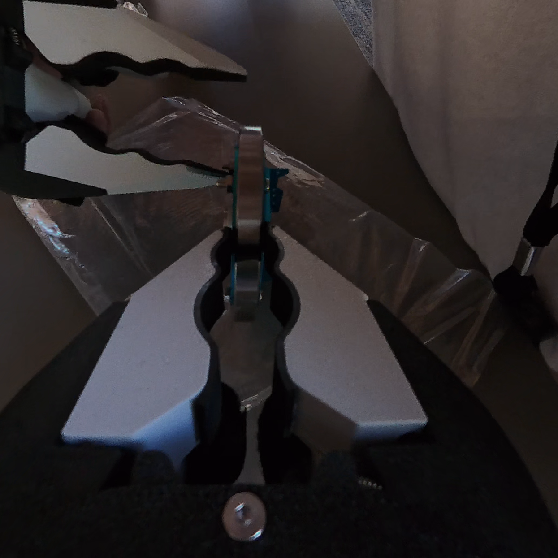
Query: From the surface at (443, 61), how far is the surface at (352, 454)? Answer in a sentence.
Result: In the real scene, the surface at (443, 61) and the surface at (352, 454) are separated by 0.208m, point to point.
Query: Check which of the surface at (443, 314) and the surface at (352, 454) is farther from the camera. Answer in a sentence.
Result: Comparing the surface at (352, 454) and the surface at (443, 314), the more distant object is the surface at (443, 314).
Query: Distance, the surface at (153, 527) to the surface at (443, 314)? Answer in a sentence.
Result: The distance from the surface at (153, 527) to the surface at (443, 314) is 0.185m.
